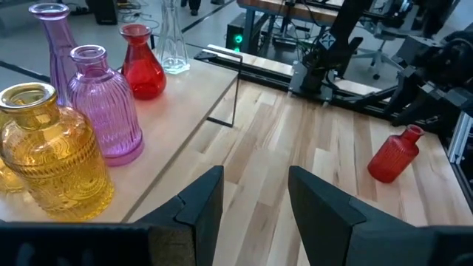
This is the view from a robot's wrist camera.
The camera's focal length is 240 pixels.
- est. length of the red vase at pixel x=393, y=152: 13.1 cm.
